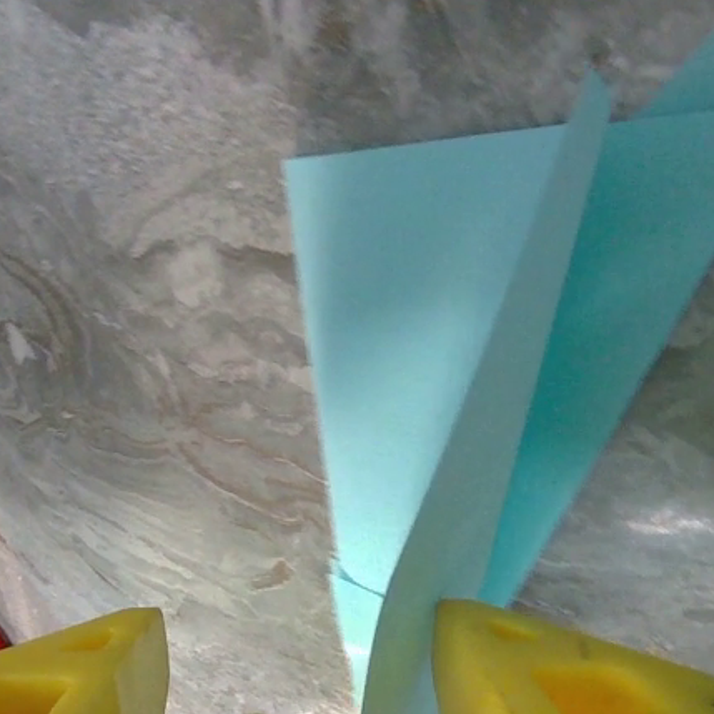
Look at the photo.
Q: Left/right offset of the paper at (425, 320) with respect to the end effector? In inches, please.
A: Right: 0.9 in.
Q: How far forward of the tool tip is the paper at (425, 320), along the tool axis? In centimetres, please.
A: 4.7 cm.
